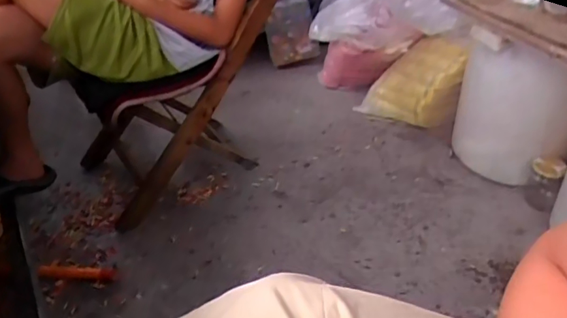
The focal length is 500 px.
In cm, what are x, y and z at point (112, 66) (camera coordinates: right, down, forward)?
(-36.2, -19.7, 106.5)

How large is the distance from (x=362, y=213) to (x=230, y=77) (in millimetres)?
485

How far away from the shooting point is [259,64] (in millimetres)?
1670

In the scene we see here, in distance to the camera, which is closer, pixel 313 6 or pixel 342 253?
pixel 342 253

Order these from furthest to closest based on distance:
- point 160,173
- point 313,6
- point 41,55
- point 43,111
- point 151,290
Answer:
point 313,6
point 43,111
point 160,173
point 151,290
point 41,55

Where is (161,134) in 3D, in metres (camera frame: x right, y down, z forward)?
(-0.339, -0.068, 1.394)

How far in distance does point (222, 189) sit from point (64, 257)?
41.5 centimetres

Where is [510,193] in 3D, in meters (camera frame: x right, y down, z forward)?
(0.602, 0.093, 1.337)

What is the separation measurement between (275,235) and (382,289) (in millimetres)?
283

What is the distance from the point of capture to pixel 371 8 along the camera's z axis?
1.407 m

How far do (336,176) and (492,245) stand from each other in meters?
0.427

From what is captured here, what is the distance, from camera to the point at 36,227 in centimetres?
126.2

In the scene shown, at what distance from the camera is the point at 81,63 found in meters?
1.045

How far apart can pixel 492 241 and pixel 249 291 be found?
87.0 cm

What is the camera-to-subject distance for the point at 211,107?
1.191 metres

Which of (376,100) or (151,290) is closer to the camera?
(151,290)

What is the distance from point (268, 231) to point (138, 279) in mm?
320

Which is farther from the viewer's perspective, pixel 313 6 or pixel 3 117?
pixel 313 6

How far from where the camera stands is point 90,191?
1.352 metres

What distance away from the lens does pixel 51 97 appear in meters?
1.494

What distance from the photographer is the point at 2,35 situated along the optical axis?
97.9 cm

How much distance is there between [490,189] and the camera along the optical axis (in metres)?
1.365

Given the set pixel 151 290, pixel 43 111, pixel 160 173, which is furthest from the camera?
pixel 43 111
